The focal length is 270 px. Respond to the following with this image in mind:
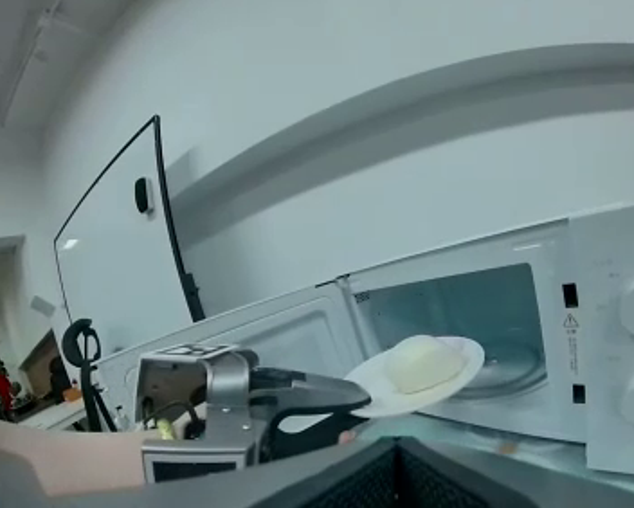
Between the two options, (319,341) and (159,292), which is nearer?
(319,341)

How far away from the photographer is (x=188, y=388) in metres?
0.202

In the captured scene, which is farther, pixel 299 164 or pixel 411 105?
pixel 299 164

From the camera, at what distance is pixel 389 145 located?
0.851 metres

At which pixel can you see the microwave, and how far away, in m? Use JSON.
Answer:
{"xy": [625, 323], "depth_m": 0.109}

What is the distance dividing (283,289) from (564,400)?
0.940 metres

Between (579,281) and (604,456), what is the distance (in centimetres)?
17.7

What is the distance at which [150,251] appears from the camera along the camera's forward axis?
36.88 inches

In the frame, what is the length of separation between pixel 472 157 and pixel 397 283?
0.633 m

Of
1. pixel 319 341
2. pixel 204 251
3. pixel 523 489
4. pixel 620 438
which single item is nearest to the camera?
pixel 523 489

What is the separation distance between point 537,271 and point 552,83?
0.891m

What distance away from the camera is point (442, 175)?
777 millimetres

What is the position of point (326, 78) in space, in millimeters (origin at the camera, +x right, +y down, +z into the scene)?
(7, -537, 793)

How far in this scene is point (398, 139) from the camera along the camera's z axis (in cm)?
83.7

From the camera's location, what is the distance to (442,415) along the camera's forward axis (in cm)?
31.7

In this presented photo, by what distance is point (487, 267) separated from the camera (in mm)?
237

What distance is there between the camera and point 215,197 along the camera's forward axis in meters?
1.180

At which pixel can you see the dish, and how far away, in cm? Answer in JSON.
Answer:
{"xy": [377, 397], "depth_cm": 22.5}

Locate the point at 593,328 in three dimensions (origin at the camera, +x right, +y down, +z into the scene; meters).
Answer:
(0.208, 0.051, 0.133)
